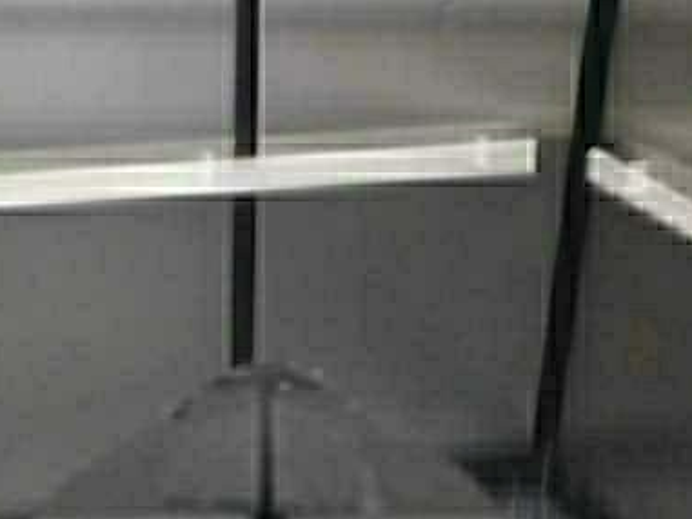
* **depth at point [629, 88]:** 178 cm
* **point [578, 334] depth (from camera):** 197 cm
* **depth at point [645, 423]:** 181 cm
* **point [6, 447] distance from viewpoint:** 179 cm
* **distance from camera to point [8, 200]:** 167 cm
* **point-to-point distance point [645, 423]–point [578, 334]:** 21 cm
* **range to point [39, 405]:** 179 cm
